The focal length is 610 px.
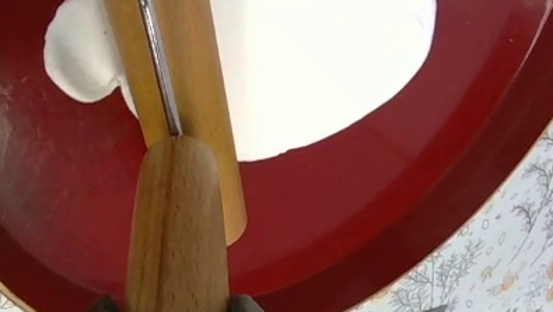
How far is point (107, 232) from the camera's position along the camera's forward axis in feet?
0.745

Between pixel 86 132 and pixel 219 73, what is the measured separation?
0.053 metres

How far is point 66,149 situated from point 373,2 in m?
0.120

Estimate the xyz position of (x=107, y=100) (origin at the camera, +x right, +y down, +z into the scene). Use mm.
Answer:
(-58, -19, 204)

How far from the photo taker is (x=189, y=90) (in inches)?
6.92

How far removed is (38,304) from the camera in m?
0.199

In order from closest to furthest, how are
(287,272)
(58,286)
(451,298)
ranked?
(58,286) → (287,272) → (451,298)

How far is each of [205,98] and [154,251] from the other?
0.059 meters

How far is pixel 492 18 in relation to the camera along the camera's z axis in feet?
0.989

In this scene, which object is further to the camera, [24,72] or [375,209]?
[375,209]

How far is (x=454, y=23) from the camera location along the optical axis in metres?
0.288

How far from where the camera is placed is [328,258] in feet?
1.055

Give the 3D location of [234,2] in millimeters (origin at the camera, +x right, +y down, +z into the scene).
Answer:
(-15, -51, 210)

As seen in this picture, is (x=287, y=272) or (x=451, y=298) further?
(x=451, y=298)

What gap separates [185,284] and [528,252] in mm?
391

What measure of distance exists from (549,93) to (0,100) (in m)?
0.259

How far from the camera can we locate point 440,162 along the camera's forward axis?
33.5 cm

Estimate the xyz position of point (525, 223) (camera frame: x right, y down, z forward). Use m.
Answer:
(0.166, 0.047, 0.438)

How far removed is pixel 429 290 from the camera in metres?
0.410

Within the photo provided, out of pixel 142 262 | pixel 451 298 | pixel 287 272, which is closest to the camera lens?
pixel 142 262

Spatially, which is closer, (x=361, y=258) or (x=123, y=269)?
(x=123, y=269)

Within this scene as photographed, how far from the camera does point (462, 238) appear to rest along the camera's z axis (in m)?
0.400

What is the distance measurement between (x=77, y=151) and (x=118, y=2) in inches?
2.43
